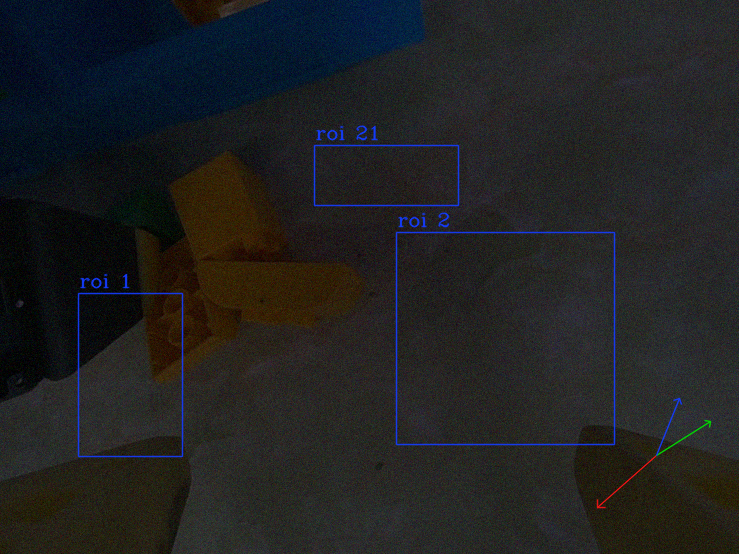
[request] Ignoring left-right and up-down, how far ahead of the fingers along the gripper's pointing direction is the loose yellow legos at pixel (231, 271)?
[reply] 0.096 m along the approach axis.
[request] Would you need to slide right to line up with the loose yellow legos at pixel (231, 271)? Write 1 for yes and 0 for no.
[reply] 0
